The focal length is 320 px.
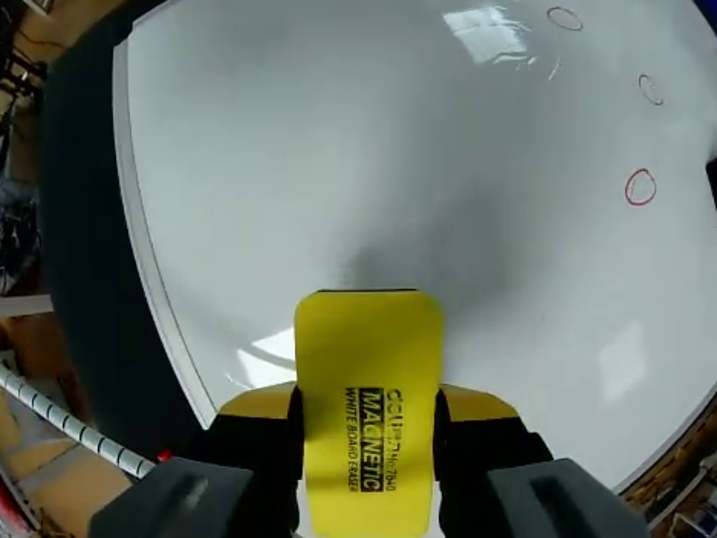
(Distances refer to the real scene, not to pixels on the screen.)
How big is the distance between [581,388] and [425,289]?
0.139 metres

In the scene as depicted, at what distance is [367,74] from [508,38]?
0.115 meters

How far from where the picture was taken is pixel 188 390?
0.181 m

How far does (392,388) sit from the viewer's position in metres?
0.096

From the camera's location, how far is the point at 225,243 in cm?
18.0

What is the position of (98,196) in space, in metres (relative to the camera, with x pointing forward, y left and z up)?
(0.183, 0.201, 0.051)

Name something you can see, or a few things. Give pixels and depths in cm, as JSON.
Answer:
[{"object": "yellow eraser", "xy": [369, 347], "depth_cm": 9.7}]

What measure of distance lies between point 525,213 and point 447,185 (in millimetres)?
52

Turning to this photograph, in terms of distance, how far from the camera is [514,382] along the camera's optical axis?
0.176 m

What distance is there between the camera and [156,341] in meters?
0.183

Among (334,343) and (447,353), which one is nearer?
(334,343)

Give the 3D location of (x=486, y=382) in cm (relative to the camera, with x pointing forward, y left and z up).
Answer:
(17.7, -7.7, -7.0)

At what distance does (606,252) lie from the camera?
0.174m

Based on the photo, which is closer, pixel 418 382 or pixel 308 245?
pixel 418 382

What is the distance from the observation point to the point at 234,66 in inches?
7.03

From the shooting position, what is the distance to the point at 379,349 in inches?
3.81

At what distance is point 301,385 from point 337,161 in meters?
0.127
